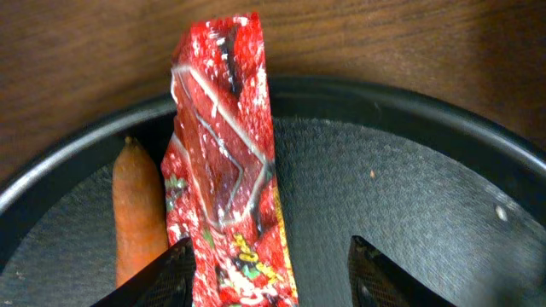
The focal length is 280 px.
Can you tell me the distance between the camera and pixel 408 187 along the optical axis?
13.1 centimetres

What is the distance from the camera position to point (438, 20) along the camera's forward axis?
0.412ft

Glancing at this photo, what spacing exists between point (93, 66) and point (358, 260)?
0.474ft

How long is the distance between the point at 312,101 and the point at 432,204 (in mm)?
78

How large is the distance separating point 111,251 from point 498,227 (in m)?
0.19

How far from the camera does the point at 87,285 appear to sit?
0.14 meters

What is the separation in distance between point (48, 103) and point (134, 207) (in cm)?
7.5

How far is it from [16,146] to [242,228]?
0.13 metres

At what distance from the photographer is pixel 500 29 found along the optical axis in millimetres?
125

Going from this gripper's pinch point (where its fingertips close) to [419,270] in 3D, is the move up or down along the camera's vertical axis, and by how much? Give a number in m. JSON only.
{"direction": "down", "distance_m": 0.024}

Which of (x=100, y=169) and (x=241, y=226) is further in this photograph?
(x=100, y=169)

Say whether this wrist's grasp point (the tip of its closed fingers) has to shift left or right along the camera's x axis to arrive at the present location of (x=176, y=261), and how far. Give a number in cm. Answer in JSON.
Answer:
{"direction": "left", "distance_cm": 2.6}

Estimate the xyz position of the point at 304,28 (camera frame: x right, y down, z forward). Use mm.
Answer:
(14, -58, 128)

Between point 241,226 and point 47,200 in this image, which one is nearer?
point 241,226

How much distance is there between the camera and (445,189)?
13.0cm

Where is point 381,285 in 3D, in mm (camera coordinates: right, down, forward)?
(27, 32, 68)

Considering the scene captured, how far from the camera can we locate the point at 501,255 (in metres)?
0.13

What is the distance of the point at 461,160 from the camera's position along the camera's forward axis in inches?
4.99

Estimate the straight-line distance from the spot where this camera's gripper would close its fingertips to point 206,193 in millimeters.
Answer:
30

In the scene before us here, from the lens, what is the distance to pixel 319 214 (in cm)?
13.5

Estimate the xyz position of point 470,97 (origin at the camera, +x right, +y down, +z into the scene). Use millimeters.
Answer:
(92, -26, 128)

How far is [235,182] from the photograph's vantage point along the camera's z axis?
94 millimetres

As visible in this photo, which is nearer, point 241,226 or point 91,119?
point 241,226

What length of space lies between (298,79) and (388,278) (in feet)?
0.25

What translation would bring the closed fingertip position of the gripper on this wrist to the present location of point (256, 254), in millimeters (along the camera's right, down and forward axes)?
(-6, 6, 15)
